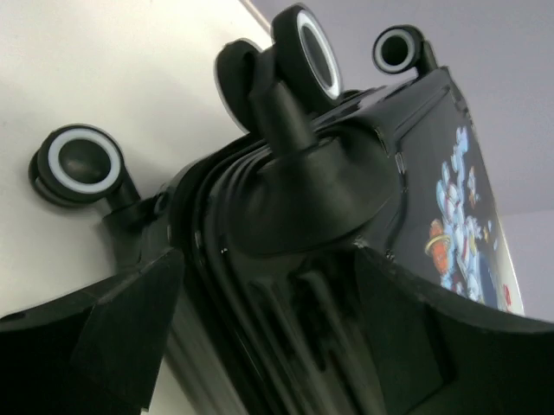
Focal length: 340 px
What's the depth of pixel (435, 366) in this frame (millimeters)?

It's about 69 mm away.

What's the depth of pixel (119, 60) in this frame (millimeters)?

It's about 313 mm away.

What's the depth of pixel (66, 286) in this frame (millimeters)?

It's about 251 mm away.

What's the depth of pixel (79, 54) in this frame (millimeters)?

It's about 286 mm away.

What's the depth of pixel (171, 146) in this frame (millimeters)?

It's about 339 mm away.

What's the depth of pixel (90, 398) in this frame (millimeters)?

It's about 79 mm away.

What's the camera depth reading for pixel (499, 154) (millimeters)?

701 mm.

